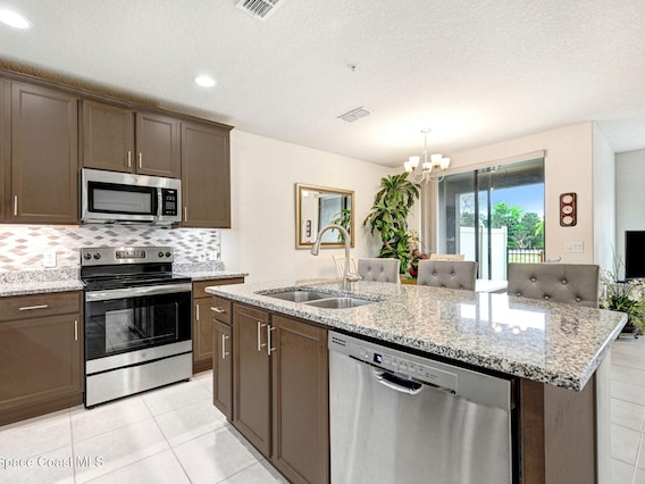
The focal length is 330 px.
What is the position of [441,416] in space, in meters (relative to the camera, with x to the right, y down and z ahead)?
(0.36, 0.53, 1.00)

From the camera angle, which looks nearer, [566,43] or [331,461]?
[331,461]

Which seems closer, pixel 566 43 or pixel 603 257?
pixel 566 43

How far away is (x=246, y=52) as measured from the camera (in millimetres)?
2294

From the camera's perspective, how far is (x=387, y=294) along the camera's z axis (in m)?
1.94

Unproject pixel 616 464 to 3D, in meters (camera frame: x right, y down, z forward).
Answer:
(1.64, 1.25, 1.87)

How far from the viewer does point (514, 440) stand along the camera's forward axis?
876mm

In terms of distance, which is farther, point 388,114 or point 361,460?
point 388,114

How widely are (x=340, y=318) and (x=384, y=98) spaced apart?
244 centimetres

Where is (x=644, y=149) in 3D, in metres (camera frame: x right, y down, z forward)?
(4.90, -1.41, 5.10)

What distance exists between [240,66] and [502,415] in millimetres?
2649

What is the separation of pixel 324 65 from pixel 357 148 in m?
2.22

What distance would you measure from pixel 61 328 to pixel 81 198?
1.02 m

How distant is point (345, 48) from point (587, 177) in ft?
10.9

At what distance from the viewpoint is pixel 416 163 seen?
375cm

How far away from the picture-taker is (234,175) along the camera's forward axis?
12.5 ft

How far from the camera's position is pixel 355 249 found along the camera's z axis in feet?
17.4

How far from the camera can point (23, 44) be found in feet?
6.97

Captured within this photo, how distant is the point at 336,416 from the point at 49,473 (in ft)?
5.62

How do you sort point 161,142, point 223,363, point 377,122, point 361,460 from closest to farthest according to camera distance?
point 361,460, point 223,363, point 161,142, point 377,122

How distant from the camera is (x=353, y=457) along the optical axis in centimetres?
129

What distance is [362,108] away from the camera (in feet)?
10.7

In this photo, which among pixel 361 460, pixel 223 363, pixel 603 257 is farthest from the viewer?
pixel 603 257
